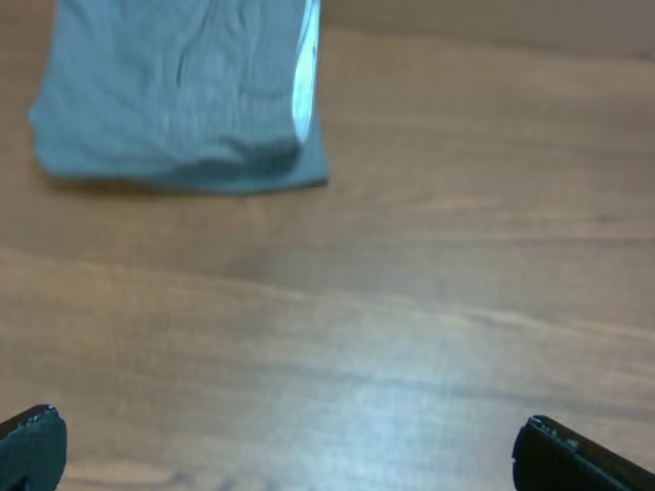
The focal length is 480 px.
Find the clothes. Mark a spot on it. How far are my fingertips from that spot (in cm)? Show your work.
Where the fingertips would meet: pixel (288, 433), depth: about 9.5 cm
Clothes: pixel (175, 96), depth: about 42.6 cm
Ahead = object depth - fingertip depth = 42.6 - 9.5 = 33.1 cm
Right of the fingertips: about -10.5 cm
Down from the fingertips: about -18.6 cm
Straight-line distance = sqrt(ahead^2 + right^2 + down^2) = sqrt(33.1^2 + (-10.5)^2 + (-18.6)^2) = 39.4 cm
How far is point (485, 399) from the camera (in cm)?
38.5
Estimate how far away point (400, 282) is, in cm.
43.2
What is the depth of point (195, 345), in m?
0.397
